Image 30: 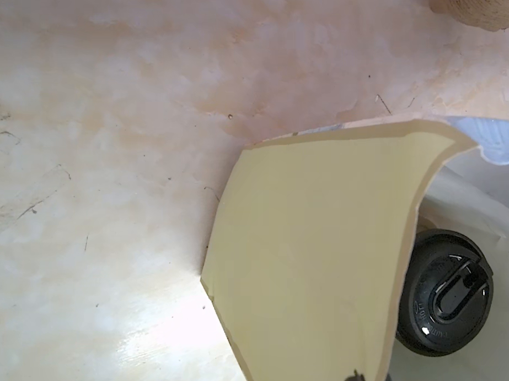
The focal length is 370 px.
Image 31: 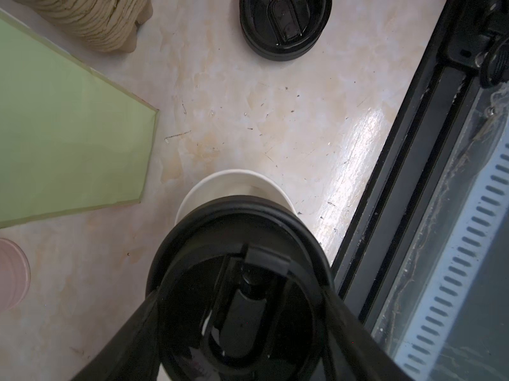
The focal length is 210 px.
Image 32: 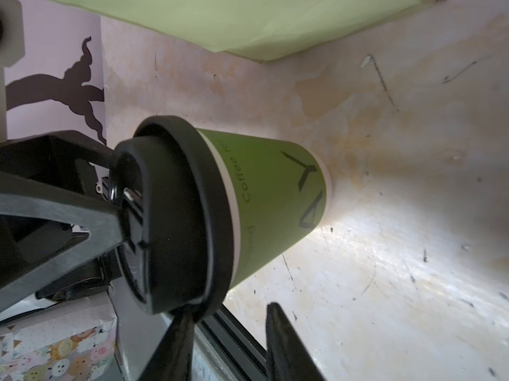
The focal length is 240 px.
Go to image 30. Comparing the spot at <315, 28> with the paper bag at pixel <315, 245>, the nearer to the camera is the paper bag at pixel <315, 245>.
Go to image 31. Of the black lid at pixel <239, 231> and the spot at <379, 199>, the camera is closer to the black lid at pixel <239, 231>.
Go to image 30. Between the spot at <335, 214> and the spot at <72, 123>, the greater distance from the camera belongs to the spot at <72, 123>.
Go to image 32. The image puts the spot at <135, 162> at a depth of 87 millimetres.
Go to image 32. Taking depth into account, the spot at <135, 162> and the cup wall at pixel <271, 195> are 58 millimetres apart.
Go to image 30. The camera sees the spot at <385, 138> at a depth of 103 millimetres.
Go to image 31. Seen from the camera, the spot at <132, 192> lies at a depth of 232 millimetres.
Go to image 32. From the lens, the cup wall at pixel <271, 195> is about 108 millimetres away.
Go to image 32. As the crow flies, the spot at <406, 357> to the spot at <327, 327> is 48 millimetres.
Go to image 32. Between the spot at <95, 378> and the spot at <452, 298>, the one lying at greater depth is the spot at <95, 378>.
